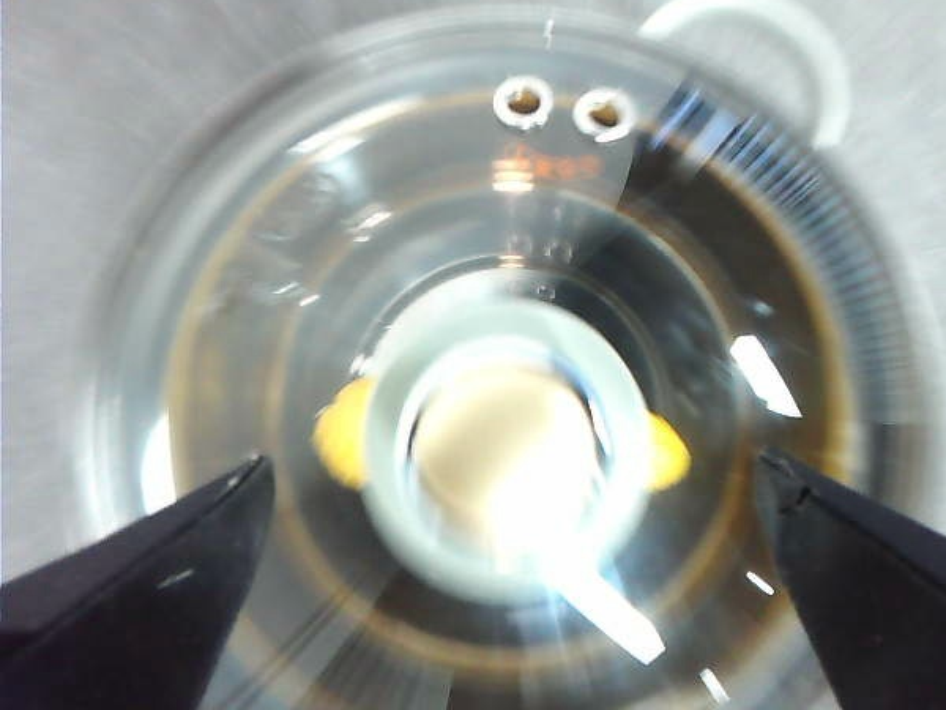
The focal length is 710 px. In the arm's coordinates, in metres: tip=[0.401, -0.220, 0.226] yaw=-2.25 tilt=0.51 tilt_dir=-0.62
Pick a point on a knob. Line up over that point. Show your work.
Knob: at (506, 459)
Spot straight below the gripper: (519, 472)
Error right in the image ≈ -0.002 m
Error up in the image ≈ 0.002 m
Image right, in the arm's axes = (cos(yaw), sin(yaw)) = (cos(-2.25), sin(-2.25)) = (-0.628, -0.778)
Image up, in the arm's axes = (-sin(yaw), cos(yaw)) = (0.778, -0.628)
Move = error right × image right + error up × image up = -0.002 × (-0.628, -0.778) + 0.002 × (0.778, -0.628) = (0.003, 0.000) m
Goal = tip + move = (0.401, -0.220) + (0.003, 0.000) = (0.404, -0.220) m
Length of the move = √(0.003² + 0.000²) = 0.003 m
Lined up before the move (within 0.02 m)? 0.003 < 0.02, so yes
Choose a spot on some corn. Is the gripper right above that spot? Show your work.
Corn: at (339, 433)
Spot straight below the gripper: (519, 472)
Error right in the image ≈ -0.069 m
Error up in the image ≈ 0.010 m
Image right, in the arm's axes = (cos(yaw), sin(yaw)) = (cos(-2.25), sin(-2.25)) = (-0.628, -0.778)
Image up, in the arm's axes = (-sin(yaw), cos(yaw)) = (0.778, -0.628)
Move = error right × image right + error up × image up = -0.069 × (-0.628, -0.778) + 0.010 × (0.778, -0.628) = (0.051, 0.047) m
Goal = tip + move = (0.401, -0.220) + (0.051, 0.047) = (0.452, -0.173) m
Length of the move = √(0.051² + 0.047²) = 0.069 m
Lined up (within 0.02 m)? 0.069 ≥ 0.02, so no
